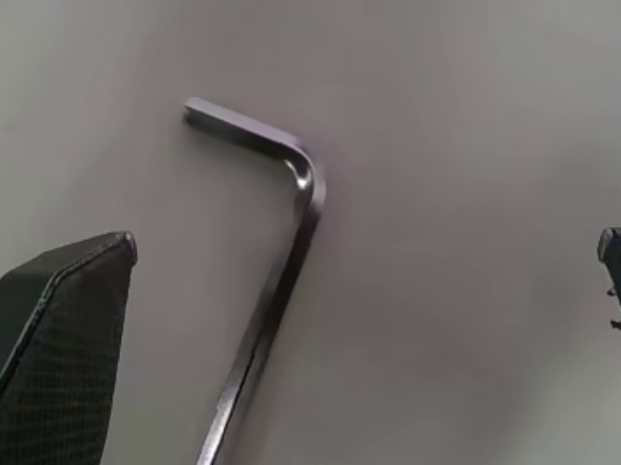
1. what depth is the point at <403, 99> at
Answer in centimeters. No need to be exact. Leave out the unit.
12
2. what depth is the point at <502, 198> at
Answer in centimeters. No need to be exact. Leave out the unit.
11
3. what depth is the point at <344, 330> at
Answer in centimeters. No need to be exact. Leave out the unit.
11
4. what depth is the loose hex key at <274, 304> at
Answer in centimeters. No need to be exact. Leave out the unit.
11
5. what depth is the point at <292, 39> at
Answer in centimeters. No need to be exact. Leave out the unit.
12
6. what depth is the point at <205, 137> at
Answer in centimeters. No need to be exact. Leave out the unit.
12
